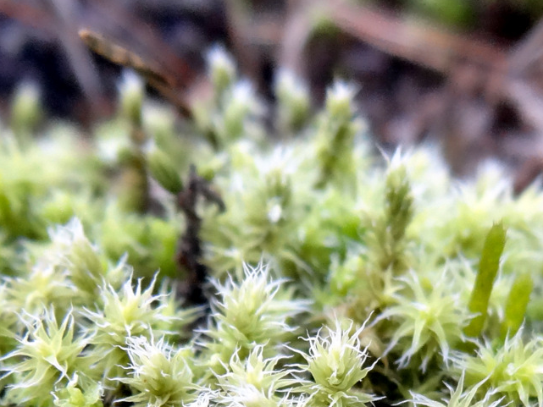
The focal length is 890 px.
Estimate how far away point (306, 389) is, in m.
0.072
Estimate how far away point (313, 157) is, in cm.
9.3
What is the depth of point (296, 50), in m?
0.127
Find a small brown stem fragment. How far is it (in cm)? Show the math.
Pixel: (192, 239)
Endpoints: (191, 305), (196, 169)
Size in pixels = sqrt((196 - 191)^2 + (305 - 169)^2) = 136 px
True size: about 1.3 cm
Depth = focal length * true size / size in pixels = 890 * 1.3 / 136 = 8.5 cm
